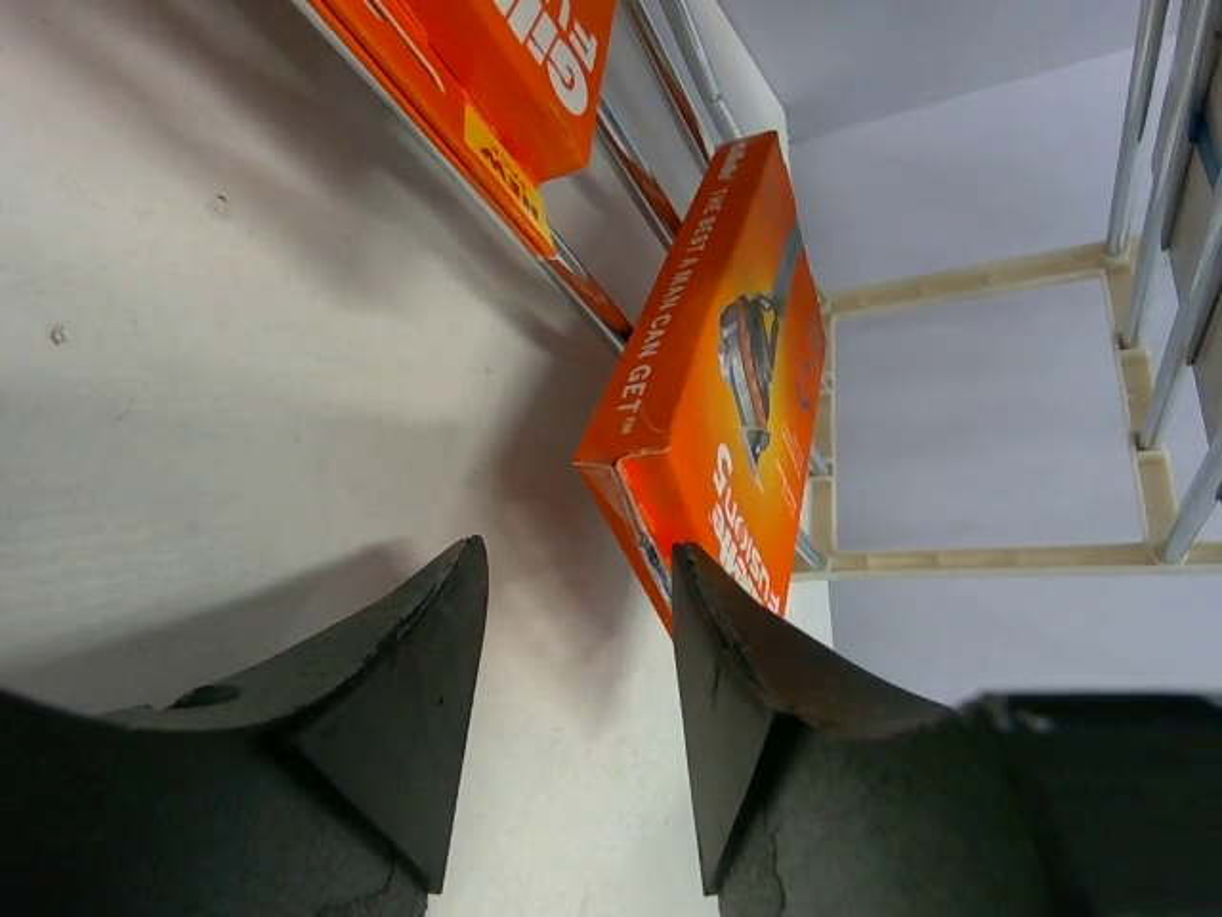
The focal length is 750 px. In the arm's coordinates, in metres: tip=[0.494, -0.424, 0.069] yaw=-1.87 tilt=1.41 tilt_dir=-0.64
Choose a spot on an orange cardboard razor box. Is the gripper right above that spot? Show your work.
Orange cardboard razor box: pixel (694, 453)
Where the gripper would land: (408, 568)
Error right in the picture ≈ 0.029 m
Error up in the picture ≈ 0.029 m
Picture right, in the arm's axes = (cos(yaw), sin(yaw)) = (cos(-1.87), sin(-1.87)) = (-0.295, -0.956)
Picture up, in the arm's axes = (-sin(yaw), cos(yaw)) = (0.956, -0.295)
Move = error right · picture right + error up · picture up = 0.029 · (-0.295, -0.956) + 0.029 · (0.956, -0.295) = (0.019, -0.036) m
Target = tip + move = (0.494, -0.424) + (0.019, -0.036) = (0.513, -0.460) m
Length of the move = √(0.019² + (-0.036)²) = 0.041 m
Lined up (within 0.02 m)? 0.041 ≥ 0.02, so no
